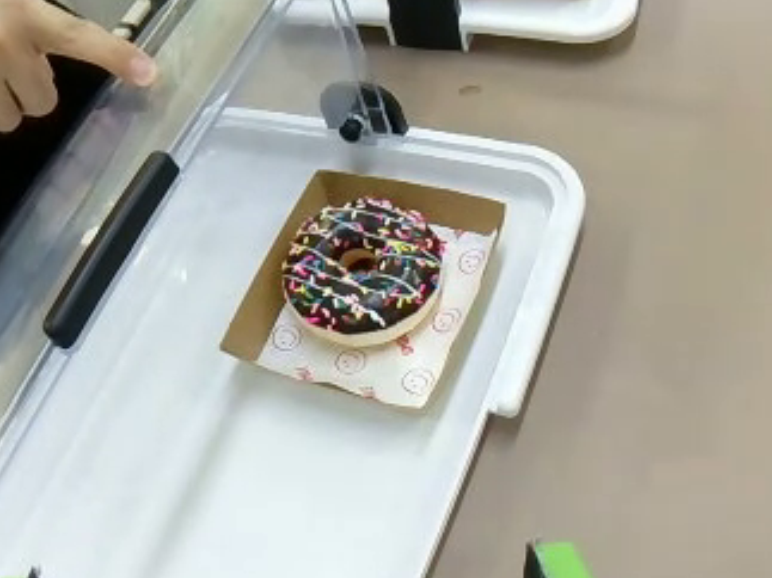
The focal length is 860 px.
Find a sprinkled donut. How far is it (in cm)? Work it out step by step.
Location: (366, 256)
Edges: (283, 272), (440, 272)
Size in pixels = 440 - 283 = 157 px
Real size ~ 9.2 cm
Depth = focal length * real size / size in pixels = 860 * 9.2 / 157 = 50.4 cm
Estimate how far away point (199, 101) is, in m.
0.39
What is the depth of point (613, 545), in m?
0.41
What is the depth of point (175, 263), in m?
0.59
